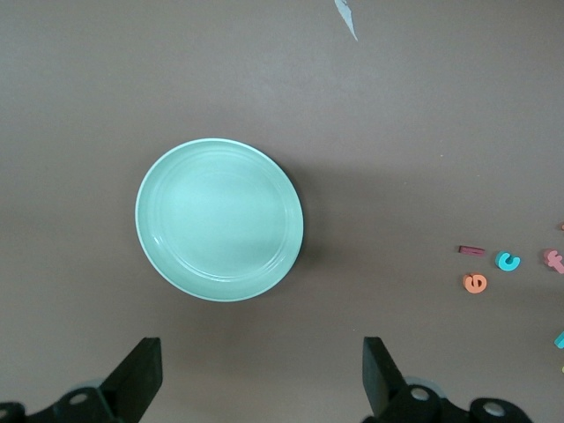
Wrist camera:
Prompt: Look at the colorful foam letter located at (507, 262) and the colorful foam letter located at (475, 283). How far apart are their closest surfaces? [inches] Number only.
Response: 0.9

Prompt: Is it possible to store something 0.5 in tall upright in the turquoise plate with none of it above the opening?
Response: yes

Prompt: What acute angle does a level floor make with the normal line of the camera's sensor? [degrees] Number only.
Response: 76

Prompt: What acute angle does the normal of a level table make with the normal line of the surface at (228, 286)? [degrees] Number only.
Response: 39

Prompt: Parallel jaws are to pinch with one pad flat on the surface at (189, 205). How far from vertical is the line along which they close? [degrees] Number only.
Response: 2

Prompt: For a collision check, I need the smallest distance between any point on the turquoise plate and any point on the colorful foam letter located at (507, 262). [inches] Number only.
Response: 9.3

